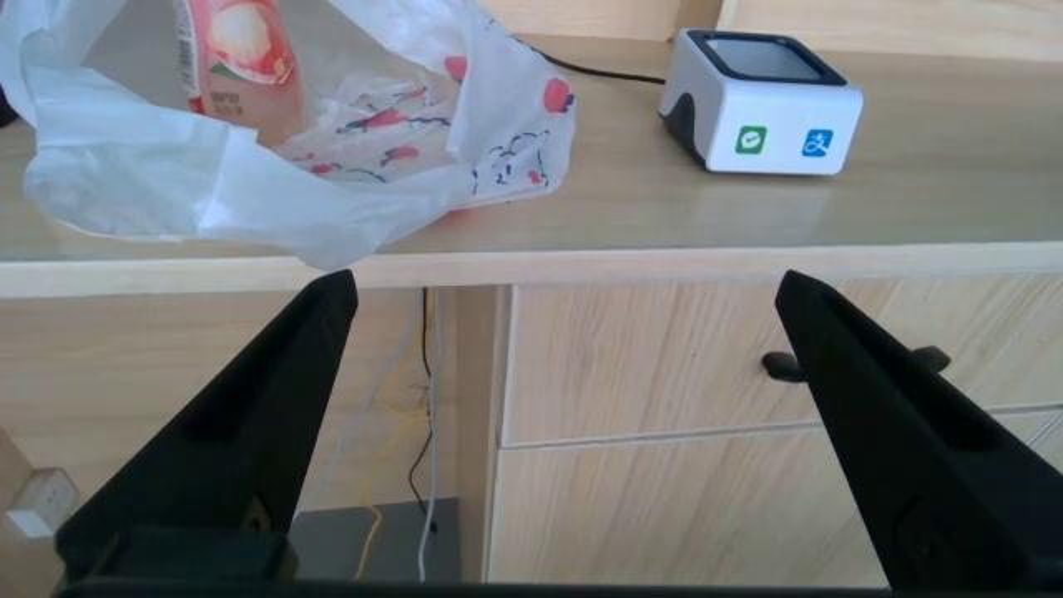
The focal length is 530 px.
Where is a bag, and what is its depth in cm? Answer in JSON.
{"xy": [440, 133], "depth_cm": 33.0}
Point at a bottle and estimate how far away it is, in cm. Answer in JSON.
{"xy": [241, 80], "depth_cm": 33.9}
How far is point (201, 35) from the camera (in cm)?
32.3
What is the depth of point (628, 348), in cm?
35.8
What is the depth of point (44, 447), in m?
0.890
